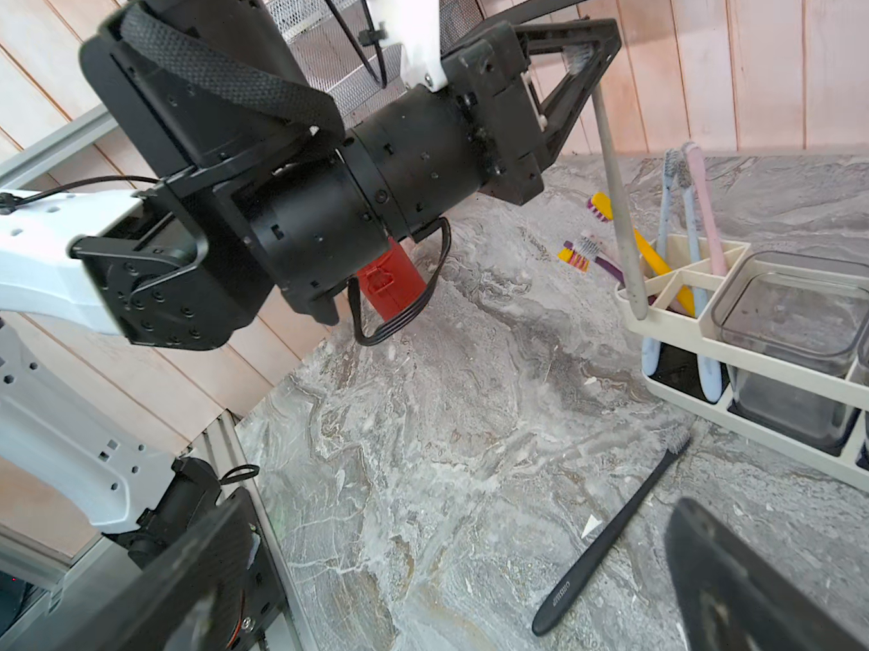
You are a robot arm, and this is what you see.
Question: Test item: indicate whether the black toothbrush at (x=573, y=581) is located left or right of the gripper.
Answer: Right

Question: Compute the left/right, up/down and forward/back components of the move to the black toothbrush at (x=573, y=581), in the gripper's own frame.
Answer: Right 8.3 centimetres, down 24.5 centimetres, forward 13.3 centimetres

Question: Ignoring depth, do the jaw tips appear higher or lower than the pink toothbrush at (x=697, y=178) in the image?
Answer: Lower

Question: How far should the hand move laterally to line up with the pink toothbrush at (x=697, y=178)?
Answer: Right 17.8 centimetres

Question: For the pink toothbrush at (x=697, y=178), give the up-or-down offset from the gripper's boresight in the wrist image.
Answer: Up 0.7 centimetres

